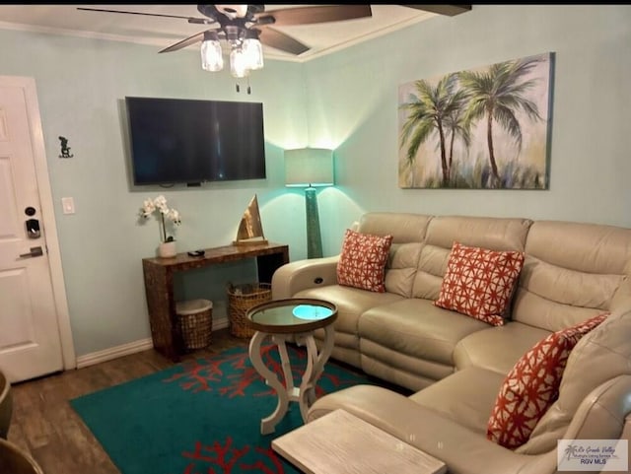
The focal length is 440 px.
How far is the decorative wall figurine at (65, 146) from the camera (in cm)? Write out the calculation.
Opposite edges: (63, 136), (65, 158)
Physical span ≈ 15.7 cm
Span in pixels = √((65 - 63)² + (158 - 136)²) = 22 px
Distance from the camera = focal length · physical span / span in pixels = 440 · 15.7 / 22 = 314.0 cm
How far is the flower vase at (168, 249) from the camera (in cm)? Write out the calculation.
Opposite edges: (158, 249), (177, 249)
Physical span ≈ 14.7 cm
Span in pixels = 177 - 158 = 19 px
Distance from the camera = focal length · physical span / span in pixels = 440 · 14.7 / 19 = 340.4 cm
